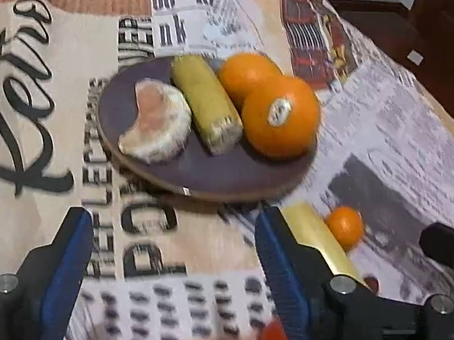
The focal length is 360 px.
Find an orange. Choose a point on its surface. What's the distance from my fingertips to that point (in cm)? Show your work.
Where the fingertips would meet: pixel (175, 216), depth ≈ 13.1 cm
Orange: pixel (283, 107), depth ≈ 25.4 cm
Ahead = object depth - fingertip depth = 25.4 - 13.1 = 12.3 cm
Right of the fingertips ≈ 7.9 cm
Down from the fingertips ≈ -4.7 cm
Straight-line distance = √(ahead² + right² + down²) = √(12.3² + 7.9² + (-4.7)²) = 15.4 cm
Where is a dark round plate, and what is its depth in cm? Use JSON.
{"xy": [240, 175], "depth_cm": 27.0}
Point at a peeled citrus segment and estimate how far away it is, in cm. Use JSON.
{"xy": [157, 135], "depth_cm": 26.6}
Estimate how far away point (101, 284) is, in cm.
20.9
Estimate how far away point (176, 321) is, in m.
0.195
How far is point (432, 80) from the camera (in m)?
1.468
